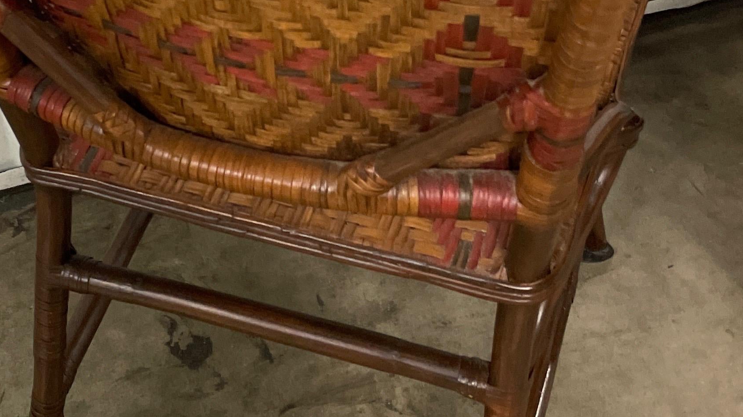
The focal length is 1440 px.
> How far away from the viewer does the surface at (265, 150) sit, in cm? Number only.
98.6
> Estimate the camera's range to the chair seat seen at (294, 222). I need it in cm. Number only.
100.9
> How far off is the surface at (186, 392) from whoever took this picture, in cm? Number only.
145.5
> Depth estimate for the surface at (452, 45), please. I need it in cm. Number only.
85.2
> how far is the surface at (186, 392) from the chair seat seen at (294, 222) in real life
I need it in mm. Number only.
503
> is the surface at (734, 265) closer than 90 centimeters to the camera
no
